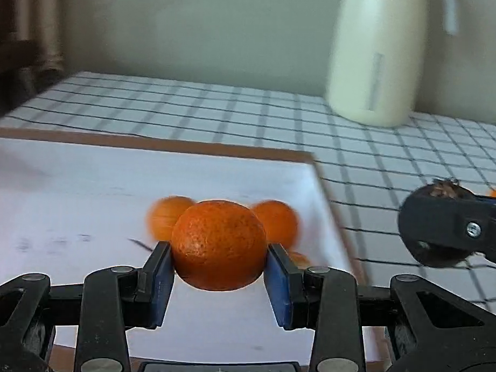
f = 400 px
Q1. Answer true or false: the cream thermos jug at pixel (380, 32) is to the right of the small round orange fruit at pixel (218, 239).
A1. true

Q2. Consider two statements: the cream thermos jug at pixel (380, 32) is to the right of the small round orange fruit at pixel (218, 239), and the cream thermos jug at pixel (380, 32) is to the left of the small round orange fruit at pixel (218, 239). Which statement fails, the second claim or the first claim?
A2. the second claim

